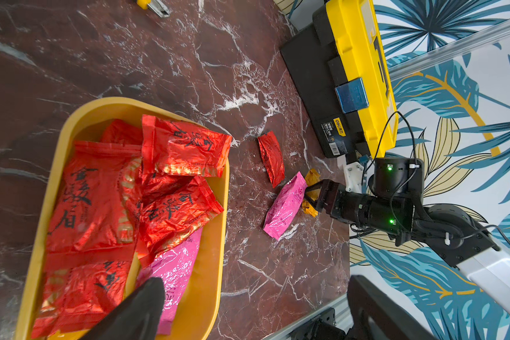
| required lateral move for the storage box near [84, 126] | Left |
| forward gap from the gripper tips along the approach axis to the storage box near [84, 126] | 115 millimeters |
